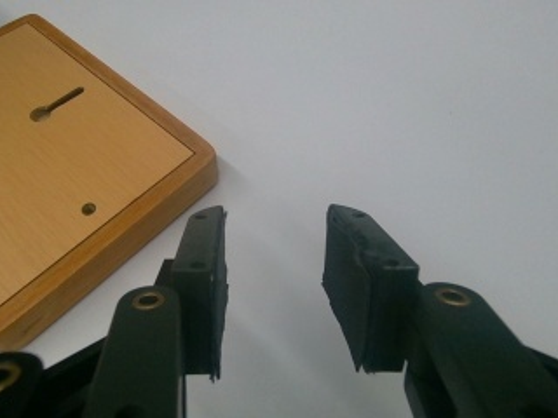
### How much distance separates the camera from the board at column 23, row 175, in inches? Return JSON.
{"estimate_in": 6}

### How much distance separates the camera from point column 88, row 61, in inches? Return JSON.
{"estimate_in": 8}

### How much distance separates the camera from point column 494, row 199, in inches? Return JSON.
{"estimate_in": 8}

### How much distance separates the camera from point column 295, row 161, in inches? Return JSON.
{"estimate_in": 8}

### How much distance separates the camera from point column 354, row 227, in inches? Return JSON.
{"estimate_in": 4}

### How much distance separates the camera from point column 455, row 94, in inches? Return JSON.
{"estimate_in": 9}

